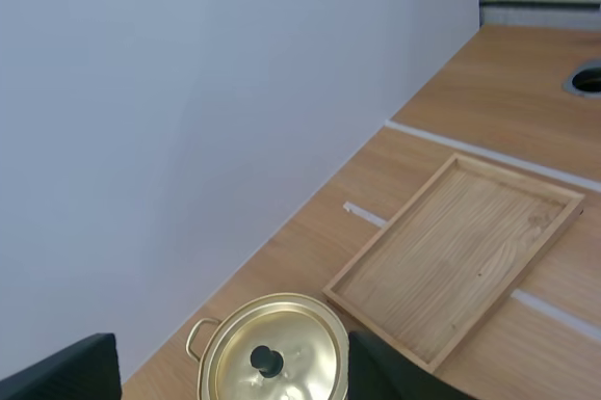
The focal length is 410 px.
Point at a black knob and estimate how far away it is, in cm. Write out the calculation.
Pixel: (265, 360)
Edges: (254, 349), (279, 373)
Apparent size = √((279 − 254)² + (373 − 349)²) = 35 px
Real size ≈ 3.4 cm
Distance from the camera = focal length × real size ÷ apparent size = 410 × 3.4 ÷ 35 = 39.8 cm
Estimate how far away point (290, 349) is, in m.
0.411
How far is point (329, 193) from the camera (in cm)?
61.9
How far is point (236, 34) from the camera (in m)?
0.436
